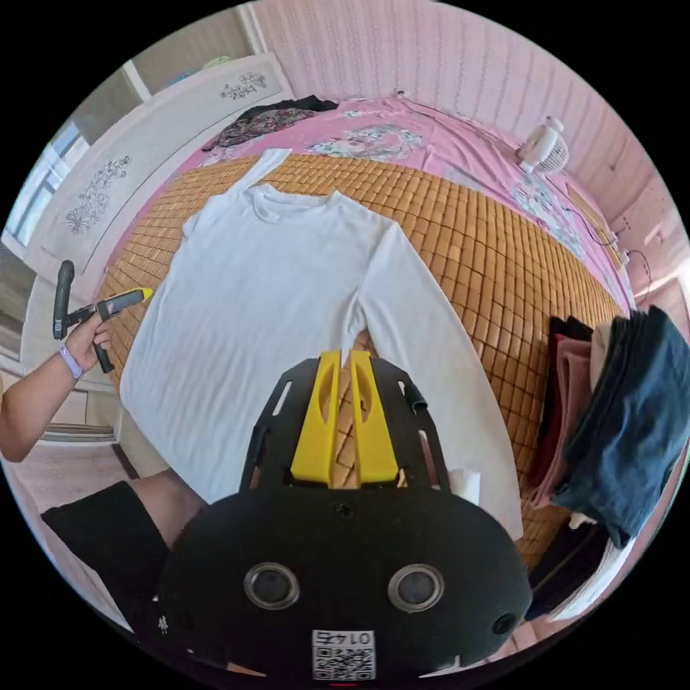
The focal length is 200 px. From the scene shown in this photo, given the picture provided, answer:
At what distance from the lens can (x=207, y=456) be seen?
247 millimetres

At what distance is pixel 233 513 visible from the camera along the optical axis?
1.57 inches

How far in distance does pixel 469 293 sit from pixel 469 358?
0.105 meters

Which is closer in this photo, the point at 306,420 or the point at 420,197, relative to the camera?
the point at 306,420

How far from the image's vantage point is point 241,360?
0.276 metres

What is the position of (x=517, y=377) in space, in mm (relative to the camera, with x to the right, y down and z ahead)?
(265, 40, 240)

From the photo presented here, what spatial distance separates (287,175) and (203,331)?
1.411 feet

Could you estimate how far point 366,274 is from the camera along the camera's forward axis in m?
0.291

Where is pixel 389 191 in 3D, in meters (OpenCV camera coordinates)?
(0.093, -0.332, 0.335)

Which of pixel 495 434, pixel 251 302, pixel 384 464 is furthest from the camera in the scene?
pixel 251 302

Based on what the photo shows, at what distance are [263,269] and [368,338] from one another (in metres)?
0.213

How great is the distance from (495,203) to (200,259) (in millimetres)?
681

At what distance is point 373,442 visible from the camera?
6.7cm

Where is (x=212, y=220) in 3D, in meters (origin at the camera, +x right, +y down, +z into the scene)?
(-0.309, -0.304, 0.347)

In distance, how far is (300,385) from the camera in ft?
0.296

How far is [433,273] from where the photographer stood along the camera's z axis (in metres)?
0.287

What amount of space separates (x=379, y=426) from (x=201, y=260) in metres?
0.457

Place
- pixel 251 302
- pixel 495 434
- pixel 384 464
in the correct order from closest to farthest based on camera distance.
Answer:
pixel 384 464 → pixel 495 434 → pixel 251 302

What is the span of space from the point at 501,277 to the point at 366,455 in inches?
14.99

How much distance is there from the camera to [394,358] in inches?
10.18

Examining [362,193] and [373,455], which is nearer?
[373,455]

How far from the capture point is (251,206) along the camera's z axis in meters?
0.349
